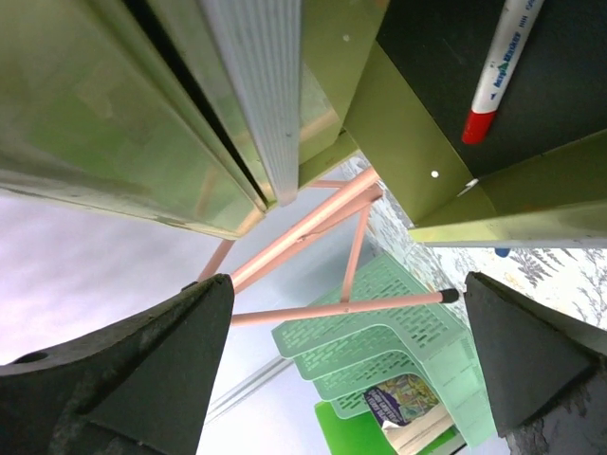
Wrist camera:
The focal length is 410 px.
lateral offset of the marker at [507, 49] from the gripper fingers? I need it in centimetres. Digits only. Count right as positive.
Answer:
6.7
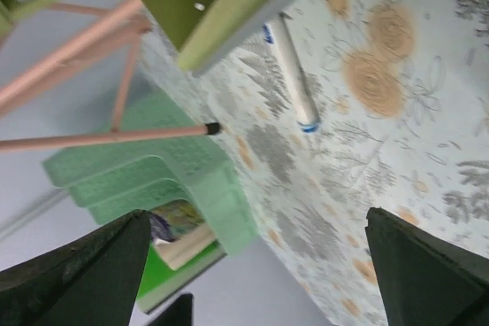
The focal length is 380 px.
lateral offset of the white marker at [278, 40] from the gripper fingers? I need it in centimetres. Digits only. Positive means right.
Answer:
1.4
